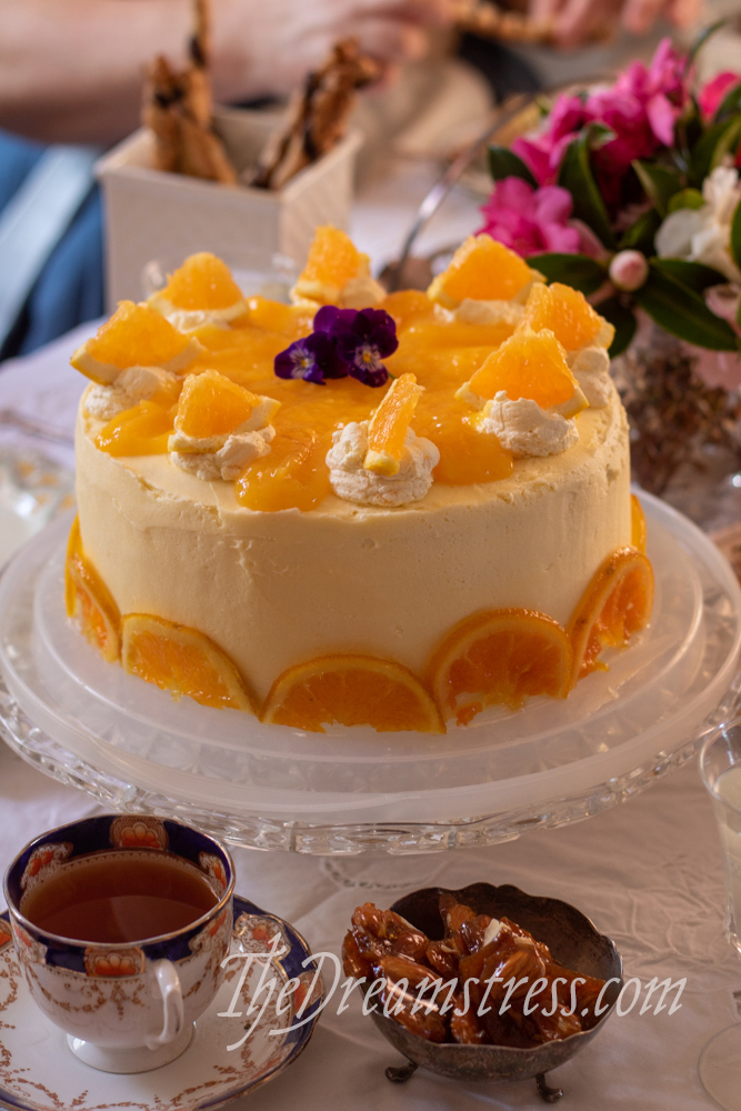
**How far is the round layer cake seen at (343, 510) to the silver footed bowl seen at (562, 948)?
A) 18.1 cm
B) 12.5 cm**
A)

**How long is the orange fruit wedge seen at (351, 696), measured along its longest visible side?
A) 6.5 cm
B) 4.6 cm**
A)

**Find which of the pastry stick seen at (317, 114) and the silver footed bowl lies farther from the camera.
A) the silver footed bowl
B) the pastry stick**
B)

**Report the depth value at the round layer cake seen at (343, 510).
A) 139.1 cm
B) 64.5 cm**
B)

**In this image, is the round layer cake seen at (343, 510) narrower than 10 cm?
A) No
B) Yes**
A)

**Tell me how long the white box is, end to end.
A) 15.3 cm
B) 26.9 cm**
A)

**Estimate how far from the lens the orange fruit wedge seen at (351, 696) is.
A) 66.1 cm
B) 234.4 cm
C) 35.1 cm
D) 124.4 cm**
A)

